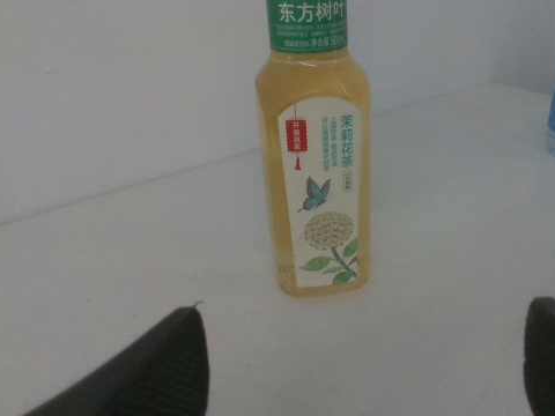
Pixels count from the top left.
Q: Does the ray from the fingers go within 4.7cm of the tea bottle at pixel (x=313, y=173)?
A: yes
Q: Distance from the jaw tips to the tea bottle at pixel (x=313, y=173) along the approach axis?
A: 16.7cm
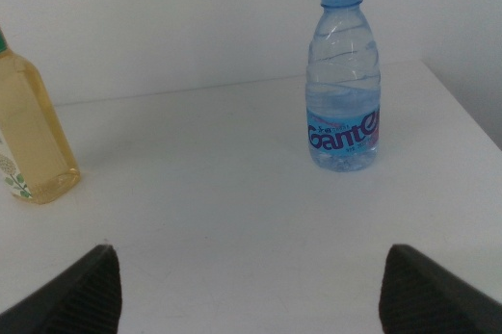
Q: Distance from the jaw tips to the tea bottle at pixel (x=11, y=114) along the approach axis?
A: 27.3cm
